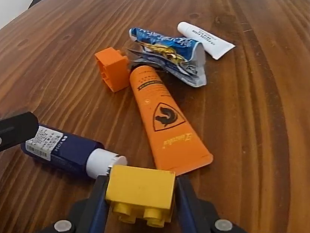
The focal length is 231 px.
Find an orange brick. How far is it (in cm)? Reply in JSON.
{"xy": [112, 68], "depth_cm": 20.0}
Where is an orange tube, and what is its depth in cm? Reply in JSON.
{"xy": [165, 119], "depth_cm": 16.1}
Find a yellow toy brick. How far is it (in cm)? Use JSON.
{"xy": [140, 191], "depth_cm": 10.4}
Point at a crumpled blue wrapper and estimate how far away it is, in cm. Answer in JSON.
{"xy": [168, 51], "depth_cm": 19.2}
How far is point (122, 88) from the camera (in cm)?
21.9
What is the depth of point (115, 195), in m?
0.105
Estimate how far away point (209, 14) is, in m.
0.315
